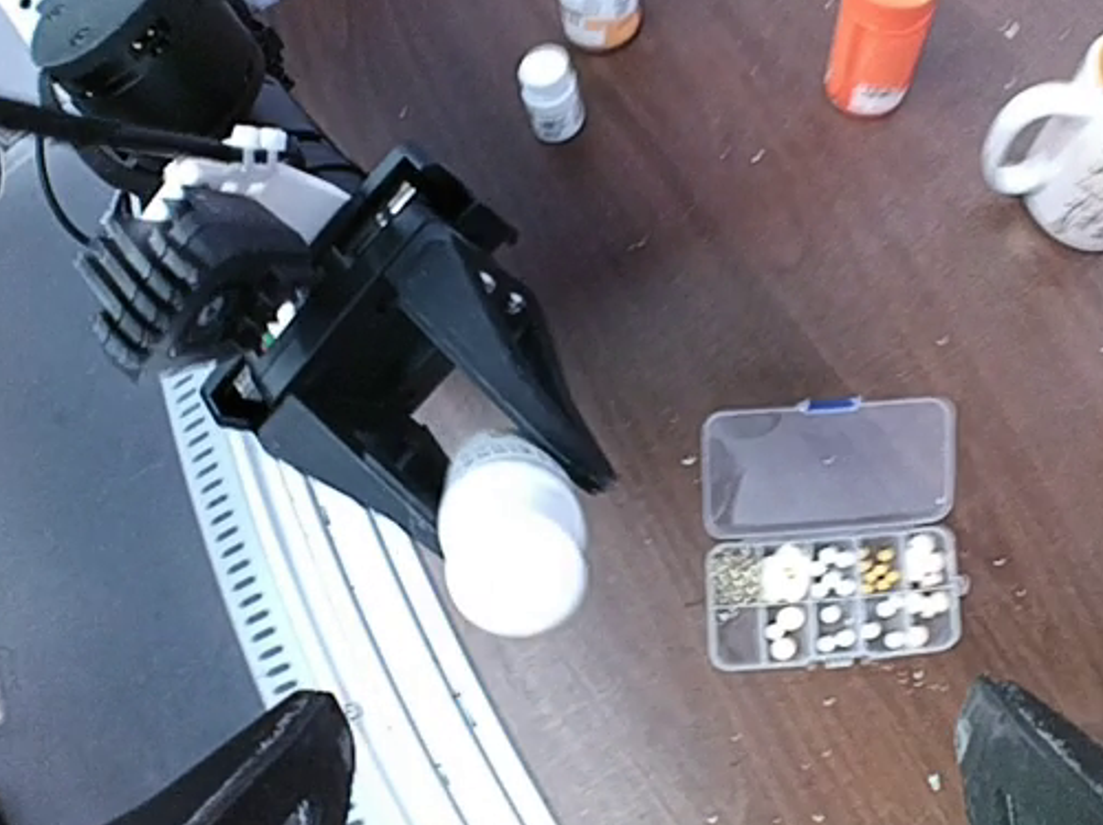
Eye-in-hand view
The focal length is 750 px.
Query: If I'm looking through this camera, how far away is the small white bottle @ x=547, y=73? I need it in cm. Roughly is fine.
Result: 42 centimetres.
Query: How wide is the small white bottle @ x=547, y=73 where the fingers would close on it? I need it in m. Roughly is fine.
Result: 0.04 metres.
